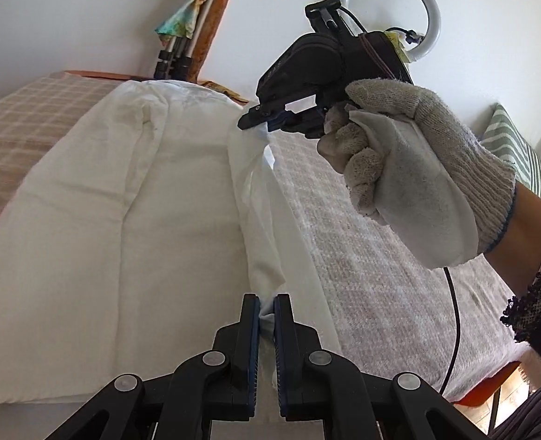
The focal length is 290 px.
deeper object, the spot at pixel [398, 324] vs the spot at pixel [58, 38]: the spot at pixel [58, 38]
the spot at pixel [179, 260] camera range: 19.5 centimetres
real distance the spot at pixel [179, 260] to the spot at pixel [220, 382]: 13.6 centimetres
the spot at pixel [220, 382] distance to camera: 7.0 centimetres
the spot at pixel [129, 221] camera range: 20.3 centimetres
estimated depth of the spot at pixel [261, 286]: 14.0 centimetres
